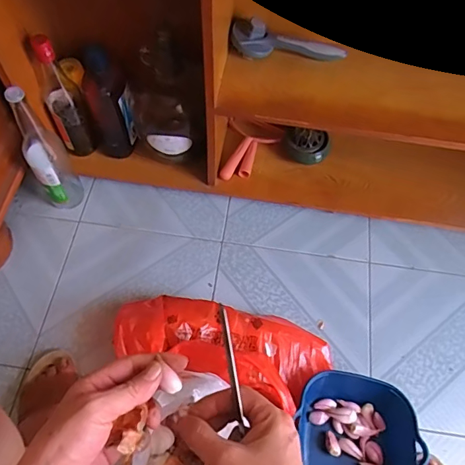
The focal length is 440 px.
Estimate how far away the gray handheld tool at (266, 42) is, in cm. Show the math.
Opposite edges: (232, 19), (344, 58)
True span across the line of sight ~ 19.8 cm
Span in the image = sqrt((344 - 232)**2 + (58 - 19)**2) = 119 px
Distance from the camera = focal length * true span / span in the image = 440 * 19.8 / 119 = 73.2 cm
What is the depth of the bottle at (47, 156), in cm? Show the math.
Opposite edges: (4, 90), (72, 208)
True span across the line of sight ~ 24.8 cm
Span in the image = sqrt((72 - 4)**2 + (208 - 90)**2) = 136 px
Distance from the camera = focal length * true span / span in the image = 440 * 24.8 / 136 = 80.2 cm
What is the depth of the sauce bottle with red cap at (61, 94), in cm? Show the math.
Opposite edges: (36, 34), (85, 156)
True span across the line of sight ~ 24.4 cm
Span in the image = sqrt((85 - 36)**2 + (156 - 34)**2) = 131 px
Distance from the camera = focal length * true span / span in the image = 440 * 24.4 / 131 = 82.0 cm
